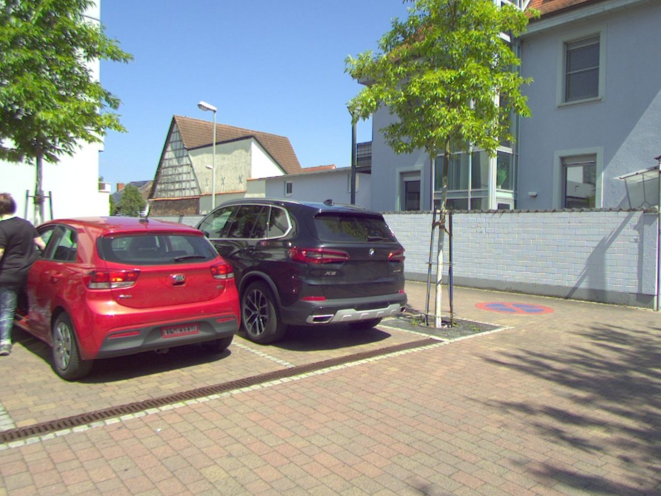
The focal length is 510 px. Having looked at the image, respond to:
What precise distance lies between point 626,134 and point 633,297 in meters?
4.80

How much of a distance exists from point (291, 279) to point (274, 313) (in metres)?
0.44

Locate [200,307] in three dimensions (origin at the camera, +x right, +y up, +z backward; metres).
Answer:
(-1.28, -0.56, -5.11)

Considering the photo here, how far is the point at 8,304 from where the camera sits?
569cm

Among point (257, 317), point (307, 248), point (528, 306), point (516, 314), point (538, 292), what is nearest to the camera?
point (307, 248)

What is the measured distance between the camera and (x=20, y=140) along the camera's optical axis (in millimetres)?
8737

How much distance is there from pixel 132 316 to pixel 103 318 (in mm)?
240

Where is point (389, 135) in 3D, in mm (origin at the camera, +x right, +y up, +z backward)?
(960, 1755, -8249)

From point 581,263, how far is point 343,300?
7.44 meters

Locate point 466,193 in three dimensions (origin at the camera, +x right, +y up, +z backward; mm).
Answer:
(4027, 1559, -15007)

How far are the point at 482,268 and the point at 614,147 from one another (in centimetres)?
469

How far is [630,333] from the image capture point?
735cm

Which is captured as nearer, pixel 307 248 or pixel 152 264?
pixel 152 264

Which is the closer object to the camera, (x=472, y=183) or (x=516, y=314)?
(x=516, y=314)

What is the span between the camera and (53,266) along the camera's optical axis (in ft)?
19.1

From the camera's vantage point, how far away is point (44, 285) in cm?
564

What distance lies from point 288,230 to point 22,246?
9.52 feet

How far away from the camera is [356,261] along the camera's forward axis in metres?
6.19

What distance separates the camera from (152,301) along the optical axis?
484 cm

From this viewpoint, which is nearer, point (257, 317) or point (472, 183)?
point (257, 317)

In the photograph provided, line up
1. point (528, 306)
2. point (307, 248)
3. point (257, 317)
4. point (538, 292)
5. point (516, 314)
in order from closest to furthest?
point (307, 248)
point (257, 317)
point (516, 314)
point (528, 306)
point (538, 292)

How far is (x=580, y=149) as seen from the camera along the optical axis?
45.0 feet

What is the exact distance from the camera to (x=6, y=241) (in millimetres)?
5553
